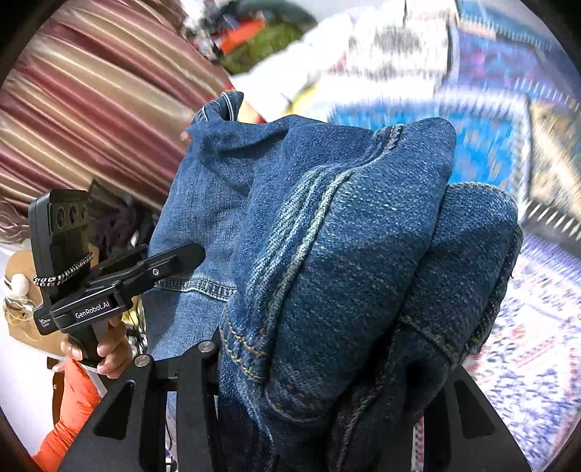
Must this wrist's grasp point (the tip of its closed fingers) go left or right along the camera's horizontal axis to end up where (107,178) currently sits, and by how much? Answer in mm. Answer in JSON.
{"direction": "left", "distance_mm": 1323}

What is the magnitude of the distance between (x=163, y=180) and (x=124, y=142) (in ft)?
1.46

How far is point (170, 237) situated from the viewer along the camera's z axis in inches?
6.43

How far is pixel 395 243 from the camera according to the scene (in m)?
0.05

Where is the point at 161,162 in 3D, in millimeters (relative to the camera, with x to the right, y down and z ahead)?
(-945, -600, 1322)

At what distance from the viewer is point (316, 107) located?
0.34 m

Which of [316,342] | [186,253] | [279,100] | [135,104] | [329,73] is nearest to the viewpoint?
[316,342]

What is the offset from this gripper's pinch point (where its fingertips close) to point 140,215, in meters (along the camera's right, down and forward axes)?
(-1.064, -0.242, 1.152)

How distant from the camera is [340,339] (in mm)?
53

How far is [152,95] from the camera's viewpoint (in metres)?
1.11

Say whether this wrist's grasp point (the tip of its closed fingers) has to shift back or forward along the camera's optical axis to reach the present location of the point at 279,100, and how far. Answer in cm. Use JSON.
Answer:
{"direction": "forward", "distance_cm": 29.0}

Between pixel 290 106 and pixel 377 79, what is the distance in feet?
0.63

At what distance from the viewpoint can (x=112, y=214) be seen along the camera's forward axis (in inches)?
46.22

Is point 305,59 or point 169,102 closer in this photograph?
point 305,59

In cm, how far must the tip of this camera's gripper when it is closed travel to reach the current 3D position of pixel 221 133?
14.0

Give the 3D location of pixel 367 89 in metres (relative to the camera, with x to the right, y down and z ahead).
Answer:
(0.127, -0.265, 0.294)

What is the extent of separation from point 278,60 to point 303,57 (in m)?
0.08

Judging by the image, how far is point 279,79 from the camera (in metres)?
0.43

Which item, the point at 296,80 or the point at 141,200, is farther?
the point at 141,200

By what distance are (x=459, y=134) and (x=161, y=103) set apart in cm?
179.3

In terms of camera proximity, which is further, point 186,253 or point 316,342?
point 186,253

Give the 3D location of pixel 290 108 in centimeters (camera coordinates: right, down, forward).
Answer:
(-0.4, -28.5, 40.1)

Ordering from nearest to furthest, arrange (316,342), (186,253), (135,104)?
1. (316,342)
2. (186,253)
3. (135,104)

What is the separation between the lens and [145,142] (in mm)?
1205

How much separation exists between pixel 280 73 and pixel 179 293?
558 mm

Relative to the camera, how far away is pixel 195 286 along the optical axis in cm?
14.4

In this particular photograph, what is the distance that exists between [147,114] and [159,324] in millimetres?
1691
